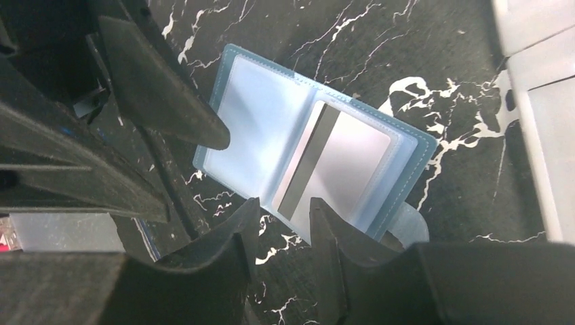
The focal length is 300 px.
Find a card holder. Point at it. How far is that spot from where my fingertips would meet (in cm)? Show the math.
Where the fingertips would meet: pixel (284, 203), depth ≈ 14.9 cm
Card holder: pixel (362, 156), depth ≈ 17.6 cm
Ahead = object depth - fingertip depth = 17.6 - 14.9 = 2.7 cm
Right of the fingertips ≈ 4.6 cm
Down from the fingertips ≈ -2.5 cm
Straight-line distance = √(ahead² + right² + down²) = √(2.7² + 4.6² + (-2.5)²) = 5.9 cm
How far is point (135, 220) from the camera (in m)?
0.339
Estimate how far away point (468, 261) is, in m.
0.033
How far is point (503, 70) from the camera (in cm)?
14.4
